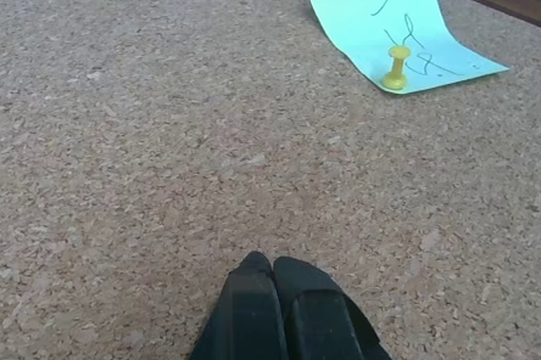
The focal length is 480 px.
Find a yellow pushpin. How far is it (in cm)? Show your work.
Location: (394, 80)
Edges: (393, 89), (398, 47)
Span in pixels = √((398 - 393)² + (89 - 47)²) = 42 px
Actual span ≈ 1.3 cm
Distance = focal length · actual span / span in pixels = 480 · 1.3 / 42 = 14.9 cm
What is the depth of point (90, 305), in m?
0.100
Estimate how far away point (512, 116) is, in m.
0.156
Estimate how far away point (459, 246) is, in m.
0.119
